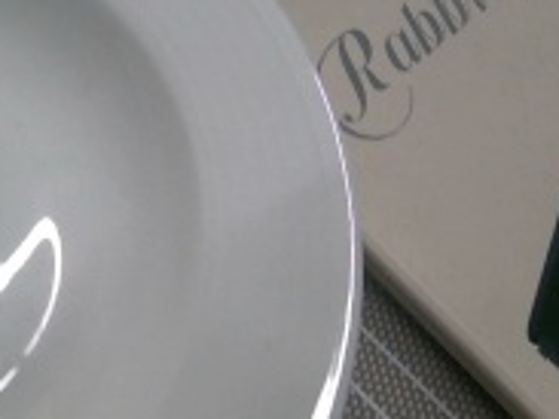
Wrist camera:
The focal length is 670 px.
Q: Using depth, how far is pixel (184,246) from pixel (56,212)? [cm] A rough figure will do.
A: About 3 cm.
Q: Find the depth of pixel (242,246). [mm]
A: About 133 mm.
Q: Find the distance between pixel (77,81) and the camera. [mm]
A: About 155 mm.
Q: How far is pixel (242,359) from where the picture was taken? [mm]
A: About 120 mm.
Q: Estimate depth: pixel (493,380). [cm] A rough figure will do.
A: About 17 cm.
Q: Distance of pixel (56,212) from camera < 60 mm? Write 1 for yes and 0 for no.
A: 0
